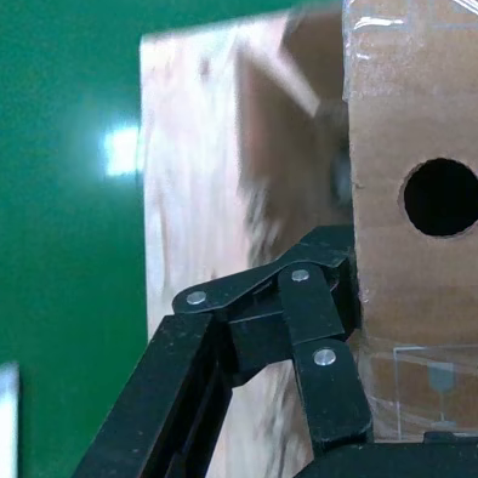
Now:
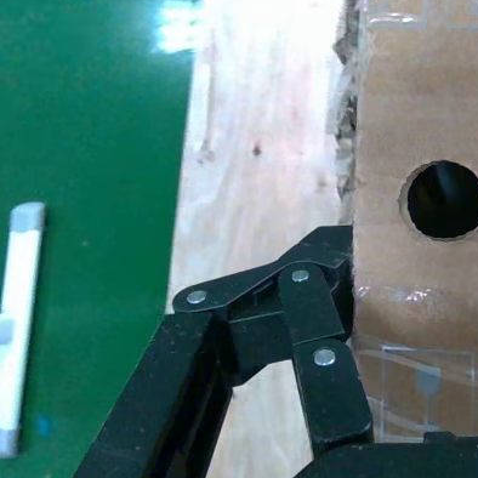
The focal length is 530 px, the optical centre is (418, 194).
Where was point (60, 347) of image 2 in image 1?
out of view
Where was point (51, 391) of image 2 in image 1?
out of view
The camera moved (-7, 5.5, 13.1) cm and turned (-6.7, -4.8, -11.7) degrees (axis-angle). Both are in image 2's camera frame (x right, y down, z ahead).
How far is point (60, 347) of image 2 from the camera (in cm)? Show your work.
Match in image 1: out of view, so can't triangulate
Depth by eye ≈ 44.2 cm
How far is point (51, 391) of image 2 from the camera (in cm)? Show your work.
Match in image 1: out of view, so can't triangulate
Depth by eye ≈ 44.2 cm
